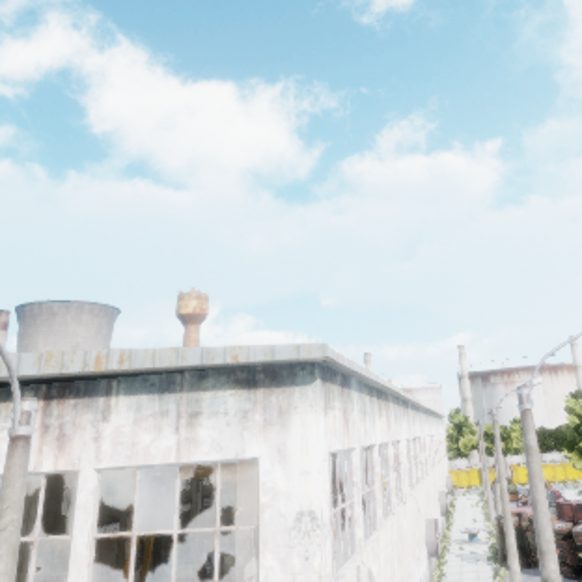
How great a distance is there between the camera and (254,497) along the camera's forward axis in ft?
59.0

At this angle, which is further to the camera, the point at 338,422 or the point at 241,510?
the point at 241,510

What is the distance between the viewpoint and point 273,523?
1325 centimetres

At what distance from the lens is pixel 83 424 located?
49.0ft

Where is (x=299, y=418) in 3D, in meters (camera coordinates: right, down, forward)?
(0.32, 2.68, 13.53)

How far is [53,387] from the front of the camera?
50.4 ft

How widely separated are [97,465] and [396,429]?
52.1ft

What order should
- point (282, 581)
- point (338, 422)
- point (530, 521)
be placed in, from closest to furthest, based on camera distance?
point (282, 581)
point (338, 422)
point (530, 521)

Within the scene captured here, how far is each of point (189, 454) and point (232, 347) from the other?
2463mm

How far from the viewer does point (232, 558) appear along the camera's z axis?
32.9 m

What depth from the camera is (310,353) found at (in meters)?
13.1

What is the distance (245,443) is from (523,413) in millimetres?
5894

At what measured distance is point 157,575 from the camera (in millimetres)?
43999

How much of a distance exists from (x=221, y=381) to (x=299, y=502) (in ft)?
10.1

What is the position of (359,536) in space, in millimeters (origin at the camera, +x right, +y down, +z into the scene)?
(2023, 6506, 17213)

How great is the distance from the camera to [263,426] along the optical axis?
13.7 m

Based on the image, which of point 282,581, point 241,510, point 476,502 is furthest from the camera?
point 476,502

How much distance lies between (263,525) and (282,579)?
3.40ft

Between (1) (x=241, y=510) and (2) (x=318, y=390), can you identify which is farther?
(1) (x=241, y=510)

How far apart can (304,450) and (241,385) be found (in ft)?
6.59

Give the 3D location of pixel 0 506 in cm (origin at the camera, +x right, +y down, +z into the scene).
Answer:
(-320, 238, 785)

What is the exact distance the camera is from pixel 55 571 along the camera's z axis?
114ft
